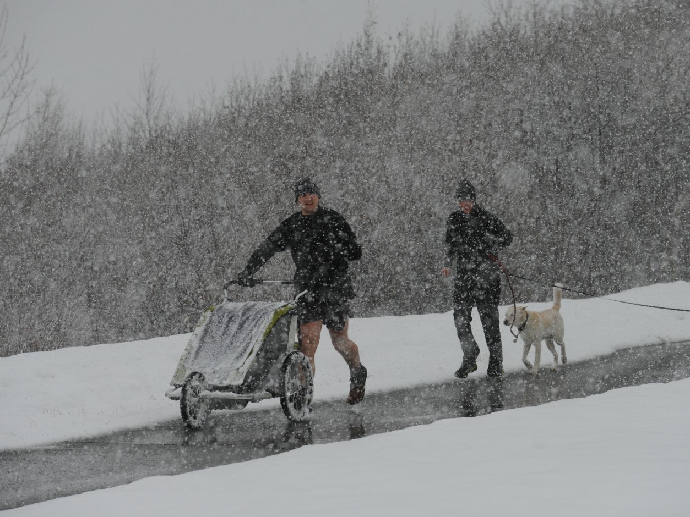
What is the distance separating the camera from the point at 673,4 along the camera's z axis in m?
54.3

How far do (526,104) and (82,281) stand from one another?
1512 cm

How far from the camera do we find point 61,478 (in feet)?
33.2

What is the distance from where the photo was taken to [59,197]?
43278mm

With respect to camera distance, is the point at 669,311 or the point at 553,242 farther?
the point at 553,242

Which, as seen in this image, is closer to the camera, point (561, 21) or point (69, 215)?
point (69, 215)

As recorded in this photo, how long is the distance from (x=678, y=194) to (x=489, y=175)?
1024 cm

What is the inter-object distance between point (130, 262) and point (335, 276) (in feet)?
80.3

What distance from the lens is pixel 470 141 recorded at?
41582 millimetres

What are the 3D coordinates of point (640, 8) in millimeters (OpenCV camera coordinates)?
(10280, -8717, 52871)

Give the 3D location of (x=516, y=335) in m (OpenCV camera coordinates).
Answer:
(2.22, 1.00, 19.65)

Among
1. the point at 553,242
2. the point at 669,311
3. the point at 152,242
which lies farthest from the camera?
the point at 553,242

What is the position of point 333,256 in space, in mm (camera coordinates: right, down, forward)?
(-114, -24, 14985)

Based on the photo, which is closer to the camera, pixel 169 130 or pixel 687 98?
pixel 169 130

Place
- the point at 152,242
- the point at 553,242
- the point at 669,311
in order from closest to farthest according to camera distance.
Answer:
the point at 669,311 < the point at 152,242 < the point at 553,242

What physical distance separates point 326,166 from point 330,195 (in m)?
1.77

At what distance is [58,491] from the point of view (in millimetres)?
9522

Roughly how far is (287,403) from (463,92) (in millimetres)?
32759

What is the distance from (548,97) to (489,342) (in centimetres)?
2849

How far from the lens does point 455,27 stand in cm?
4871

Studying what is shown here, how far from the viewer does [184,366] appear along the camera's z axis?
43.2 ft

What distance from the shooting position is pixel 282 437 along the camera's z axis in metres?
12.5

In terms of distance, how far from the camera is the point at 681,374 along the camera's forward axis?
1817 centimetres
